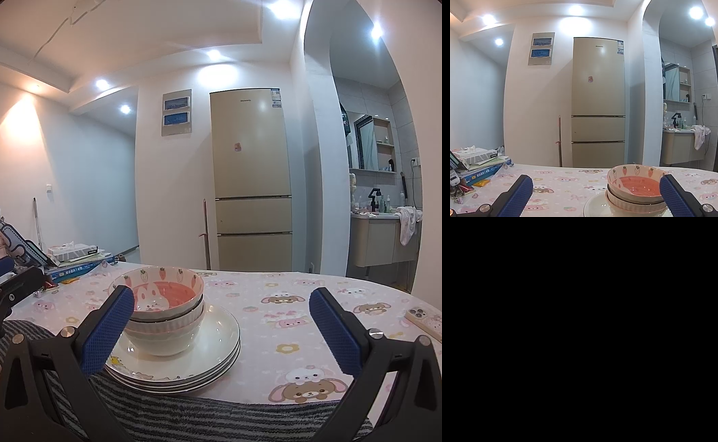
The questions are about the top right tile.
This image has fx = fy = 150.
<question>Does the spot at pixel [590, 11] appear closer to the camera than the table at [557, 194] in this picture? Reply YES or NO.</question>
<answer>NO</answer>
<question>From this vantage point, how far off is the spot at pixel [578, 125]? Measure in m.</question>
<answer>Depth: 1.382 meters.</answer>
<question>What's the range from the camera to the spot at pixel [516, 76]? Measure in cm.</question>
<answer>Depth: 183.9 centimeters.</answer>
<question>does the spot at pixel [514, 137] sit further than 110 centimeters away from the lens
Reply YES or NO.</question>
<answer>YES</answer>
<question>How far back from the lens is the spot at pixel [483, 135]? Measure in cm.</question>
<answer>278.8 centimeters from the camera.</answer>
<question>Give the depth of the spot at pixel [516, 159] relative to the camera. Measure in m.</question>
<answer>1.752 meters, roughly.</answer>
